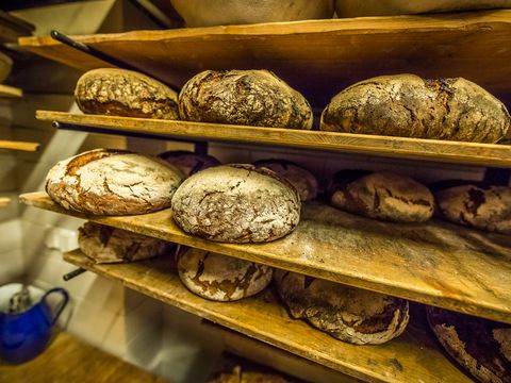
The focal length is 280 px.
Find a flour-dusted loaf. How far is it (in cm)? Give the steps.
Pixel: (113, 183)
Opposite edges: (46, 182), (179, 183)
Apparent span = √((179 − 46)² + (183 − 182)²) = 133 px
Physical span ≈ 25.0 cm
Distance = focal length × physical span ÷ apparent span = 280 × 25.0 ÷ 133 = 52.6 cm
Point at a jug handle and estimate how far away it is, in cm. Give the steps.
Pixel: (61, 304)
Opposite edges: (54, 323), (59, 287)
Apparent span = √((59 − 54)² + (323 − 287)²) = 36 px
Physical span ≈ 11.1 cm
Distance = focal length × physical span ÷ apparent span = 280 × 11.1 ÷ 36 = 86.3 cm
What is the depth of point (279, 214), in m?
0.466
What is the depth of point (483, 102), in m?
0.405
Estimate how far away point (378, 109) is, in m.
0.412
